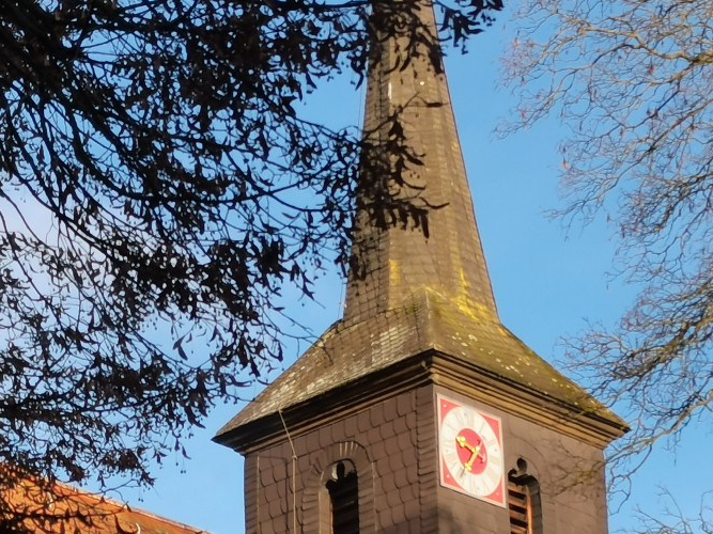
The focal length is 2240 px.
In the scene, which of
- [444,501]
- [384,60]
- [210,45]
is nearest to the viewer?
[210,45]

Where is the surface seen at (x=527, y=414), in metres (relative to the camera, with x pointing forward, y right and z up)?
(28.27, 2.17, -1.87)

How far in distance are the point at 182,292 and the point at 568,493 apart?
1801 centimetres

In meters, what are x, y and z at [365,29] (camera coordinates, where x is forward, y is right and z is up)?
(10.00, 0.04, 1.06)

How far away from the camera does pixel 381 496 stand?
2686cm

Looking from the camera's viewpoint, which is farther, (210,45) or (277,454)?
(277,454)

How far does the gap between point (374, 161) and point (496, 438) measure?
17801 mm

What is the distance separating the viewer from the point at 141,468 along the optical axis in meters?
10.9

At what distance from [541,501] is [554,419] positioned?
49.7 inches

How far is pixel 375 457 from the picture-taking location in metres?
27.4

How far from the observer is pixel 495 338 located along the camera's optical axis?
96.2 feet

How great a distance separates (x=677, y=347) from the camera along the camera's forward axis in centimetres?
1289

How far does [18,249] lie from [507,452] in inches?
694

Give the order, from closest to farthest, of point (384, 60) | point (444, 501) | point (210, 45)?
point (210, 45) < point (384, 60) < point (444, 501)

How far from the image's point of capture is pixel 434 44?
9.84 meters

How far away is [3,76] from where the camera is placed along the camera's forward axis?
32.7 feet

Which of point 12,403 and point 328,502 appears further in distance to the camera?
point 328,502

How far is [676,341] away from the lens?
12.9 meters

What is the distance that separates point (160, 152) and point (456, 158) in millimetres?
21176

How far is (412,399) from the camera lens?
1077 inches

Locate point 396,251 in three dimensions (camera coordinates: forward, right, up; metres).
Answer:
(29.82, 0.53, 0.21)

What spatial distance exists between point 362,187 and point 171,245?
931 mm

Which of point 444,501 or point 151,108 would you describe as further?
point 444,501
